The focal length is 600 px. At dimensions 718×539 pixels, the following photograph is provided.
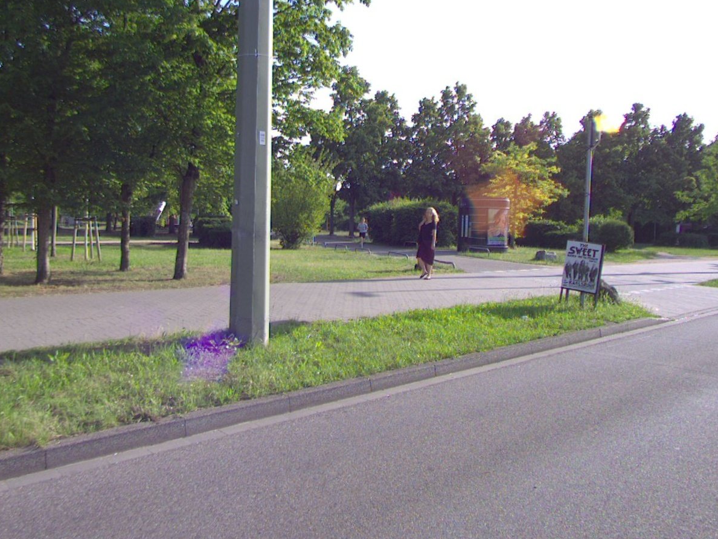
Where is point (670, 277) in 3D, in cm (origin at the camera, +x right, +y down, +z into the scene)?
(928, 19, 1890)

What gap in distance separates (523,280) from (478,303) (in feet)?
17.3

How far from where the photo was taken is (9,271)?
13252mm

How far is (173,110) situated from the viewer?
39.3 ft

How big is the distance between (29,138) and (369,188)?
39.5 m

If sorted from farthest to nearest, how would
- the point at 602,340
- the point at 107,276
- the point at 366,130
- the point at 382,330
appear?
the point at 366,130, the point at 107,276, the point at 602,340, the point at 382,330

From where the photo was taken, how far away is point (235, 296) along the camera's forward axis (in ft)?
21.9

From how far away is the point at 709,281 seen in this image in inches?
725

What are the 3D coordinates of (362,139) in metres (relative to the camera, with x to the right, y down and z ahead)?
(0.23, -10.01, 47.91)

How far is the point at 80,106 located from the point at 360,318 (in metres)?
6.77

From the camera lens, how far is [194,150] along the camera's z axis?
1240 centimetres

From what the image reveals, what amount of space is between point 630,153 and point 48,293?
60245mm

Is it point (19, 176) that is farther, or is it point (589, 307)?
point (589, 307)

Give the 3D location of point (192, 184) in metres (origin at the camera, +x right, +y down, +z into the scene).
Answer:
(-3.62, -1.78, 12.73)

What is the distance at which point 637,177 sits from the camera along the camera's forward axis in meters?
61.0

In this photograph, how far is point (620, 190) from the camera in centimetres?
5555

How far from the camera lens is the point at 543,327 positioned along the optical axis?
863cm

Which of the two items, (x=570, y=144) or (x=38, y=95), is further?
(x=570, y=144)

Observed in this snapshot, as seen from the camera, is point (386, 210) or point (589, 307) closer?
point (589, 307)

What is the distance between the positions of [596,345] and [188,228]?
834cm

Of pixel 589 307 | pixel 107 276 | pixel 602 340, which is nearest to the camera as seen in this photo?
pixel 602 340

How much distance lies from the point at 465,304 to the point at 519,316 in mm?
831

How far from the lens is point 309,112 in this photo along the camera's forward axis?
13.1m
